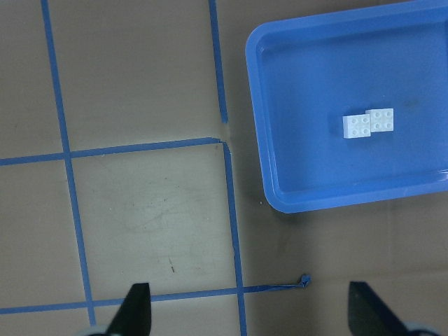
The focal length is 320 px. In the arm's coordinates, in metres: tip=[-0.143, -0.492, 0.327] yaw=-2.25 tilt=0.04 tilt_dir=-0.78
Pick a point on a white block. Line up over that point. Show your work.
White block: at (357, 125)
Going straight down, the gripper lands at: (235, 191)
Offset right in the image ≈ 0.176 m
Offset up in the image ≈ 0.093 m
Image right, in the arm's axes = (cos(yaw), sin(yaw)) = (cos(-2.25), sin(-2.25)) = (-0.628, -0.778)
Image up, in the arm's axes = (-sin(yaw), cos(yaw)) = (0.778, -0.628)
Move = offset right × image right + offset up × image up = 0.176 × (-0.628, -0.778) + 0.093 × (0.778, -0.628) = (-0.038, -0.195) m
New position = tip + move = (-0.143, -0.492) + (-0.038, -0.195) = (-0.181, -0.687) m
Length of the move = √((-0.038)² + (-0.195)²) = 0.199 m
Lined up before moving (within 0.02 m)? 0.199 ≥ 0.02, so no
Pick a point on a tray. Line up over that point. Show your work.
Tray: at (319, 69)
Going straight down, the gripper lands at: (235, 191)
Offset right in the image ≈ 0.127 m
Offset up in the image ≈ 0.177 m
Image right, in the arm's axes = (cos(yaw), sin(yaw)) = (cos(-2.25), sin(-2.25)) = (-0.628, -0.778)
Image up, in the arm's axes = (-sin(yaw), cos(yaw)) = (0.778, -0.628)
Move = offset right × image right + offset up × image up = 0.127 × (-0.628, -0.778) + 0.177 × (0.778, -0.628) = (0.058, -0.210) m
New position = tip + move = (-0.143, -0.492) + (0.058, -0.210) = (-0.085, -0.702) m
Length of the move = √(0.058² + (-0.210)²) = 0.218 m
Lined up before moving (within 0.02 m)? 0.218 ≥ 0.02, so no
